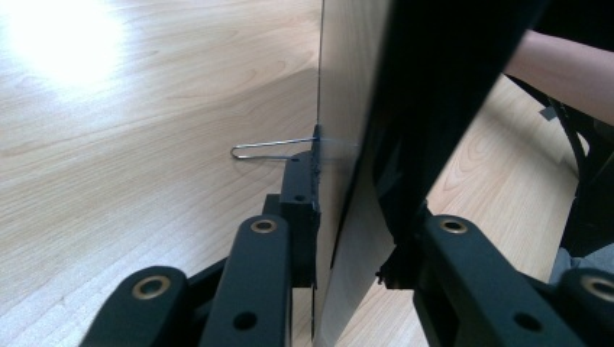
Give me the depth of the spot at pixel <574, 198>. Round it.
0.41 m.
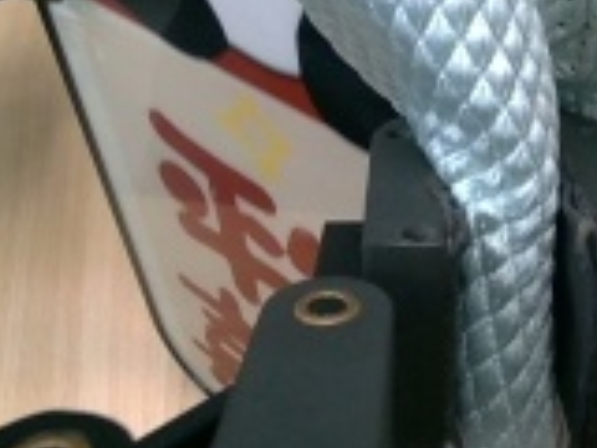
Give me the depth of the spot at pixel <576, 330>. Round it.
0.08 m.
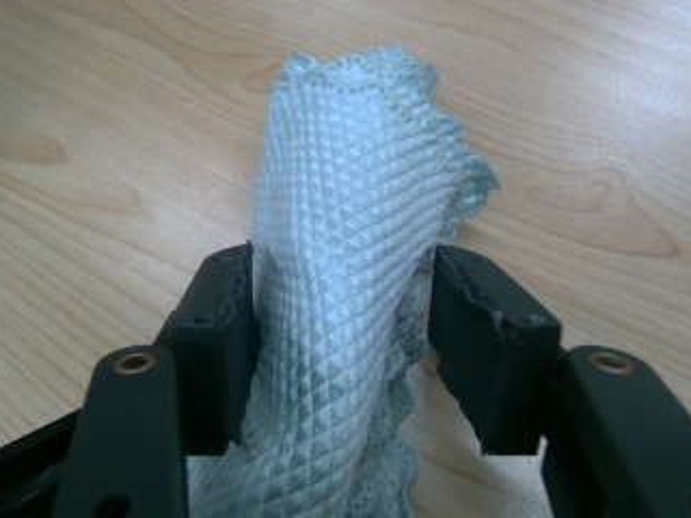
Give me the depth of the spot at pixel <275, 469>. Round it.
0.07 m.
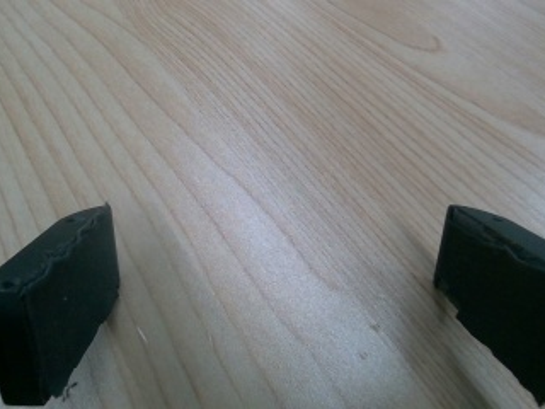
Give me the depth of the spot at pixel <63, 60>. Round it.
0.13 m.
